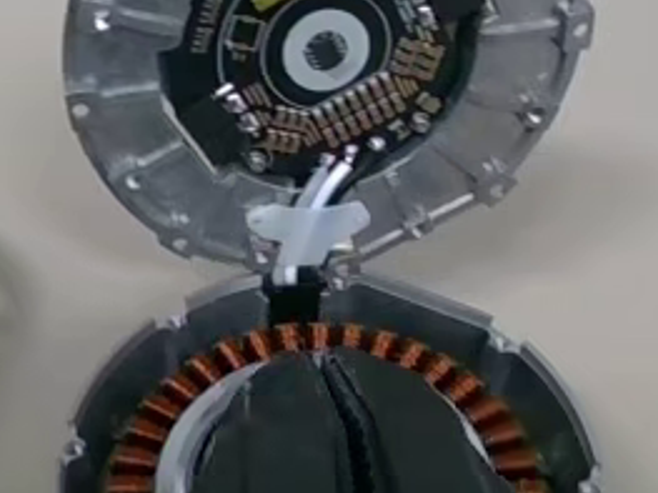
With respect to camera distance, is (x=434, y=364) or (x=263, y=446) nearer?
(x=263, y=446)

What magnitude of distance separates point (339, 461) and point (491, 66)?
12.0 cm

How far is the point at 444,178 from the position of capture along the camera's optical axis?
0.632 ft

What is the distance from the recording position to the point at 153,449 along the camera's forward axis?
0.17m

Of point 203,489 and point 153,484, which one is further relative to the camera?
point 153,484

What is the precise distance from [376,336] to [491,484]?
115mm

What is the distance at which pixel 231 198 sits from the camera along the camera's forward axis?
18.3 cm

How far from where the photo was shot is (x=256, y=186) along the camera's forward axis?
0.18 metres

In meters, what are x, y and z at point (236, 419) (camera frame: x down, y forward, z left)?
(0.014, 0.081, 0.008)

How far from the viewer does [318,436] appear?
0.08 meters

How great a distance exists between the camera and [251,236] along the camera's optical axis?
188 mm

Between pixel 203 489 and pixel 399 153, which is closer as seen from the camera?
pixel 203 489

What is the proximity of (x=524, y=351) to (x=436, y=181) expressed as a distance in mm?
36

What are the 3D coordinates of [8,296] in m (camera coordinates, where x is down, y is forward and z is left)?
(0.012, 0.227, 0.075)

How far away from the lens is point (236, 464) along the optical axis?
7.5cm

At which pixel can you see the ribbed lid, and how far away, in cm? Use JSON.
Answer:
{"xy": [329, 51], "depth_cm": 17.5}

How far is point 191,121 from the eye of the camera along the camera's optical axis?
175mm

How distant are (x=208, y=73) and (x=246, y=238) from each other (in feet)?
0.11

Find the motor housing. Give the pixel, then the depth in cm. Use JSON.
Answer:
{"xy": [549, 404], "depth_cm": 17.9}
